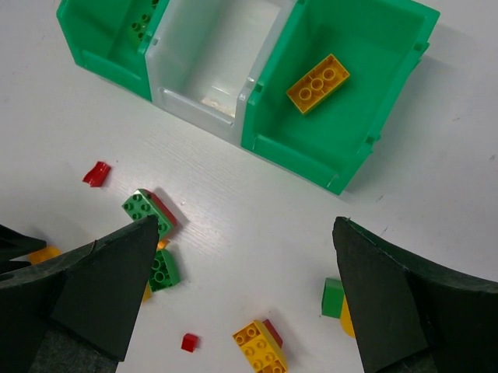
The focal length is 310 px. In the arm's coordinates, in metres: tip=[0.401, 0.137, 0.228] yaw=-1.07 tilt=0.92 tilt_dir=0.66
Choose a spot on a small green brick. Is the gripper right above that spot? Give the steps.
Small green brick: pixel (332, 298)
Going straight down, the gripper lands at: (289, 205)
Offset right in the image ~ 0.048 m
Offset up in the image ~ -0.096 m
Image right, in the arm's axes = (cos(yaw), sin(yaw)) = (cos(-1.07), sin(-1.07)) = (0.480, -0.877)
Image up, in the arm's axes = (-sin(yaw), cos(yaw)) = (0.877, 0.480)
Move = offset right * image right + offset up * image up = 0.048 * (0.480, -0.877) + (-0.096) * (0.877, 0.480) = (-0.061, -0.088) m
Goal = tip + move = (0.401, 0.137) + (-0.061, -0.088) = (0.340, 0.049) m
Distance to move = sqrt((-0.061)**2 + (-0.088)**2) = 0.107 m
Lined up (within 0.02 m)? 0.107 >= 0.02, so no
